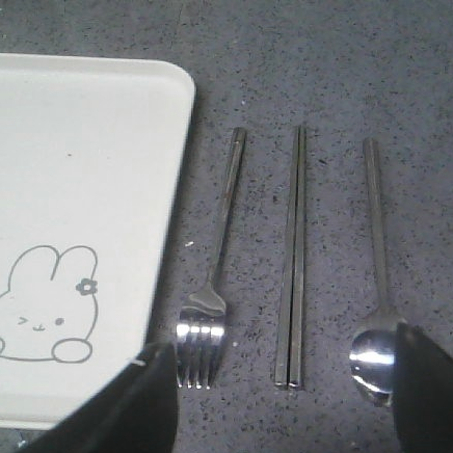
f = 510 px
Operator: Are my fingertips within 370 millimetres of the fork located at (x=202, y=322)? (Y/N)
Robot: Y
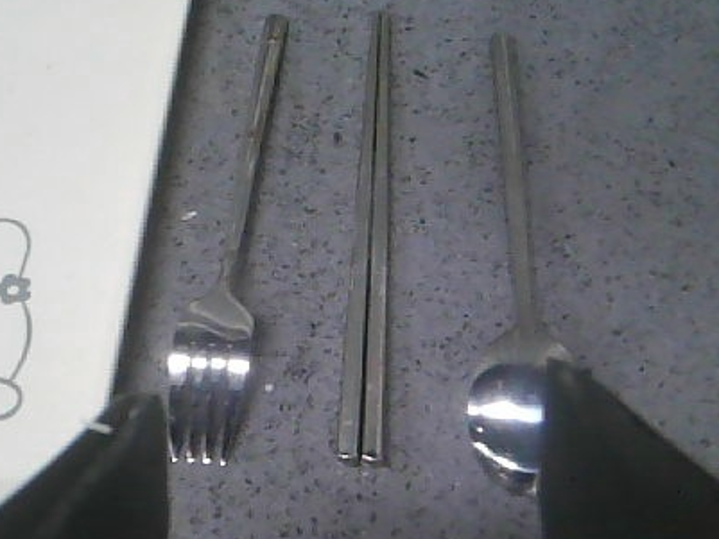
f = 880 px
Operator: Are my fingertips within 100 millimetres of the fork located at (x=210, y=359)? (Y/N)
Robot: N
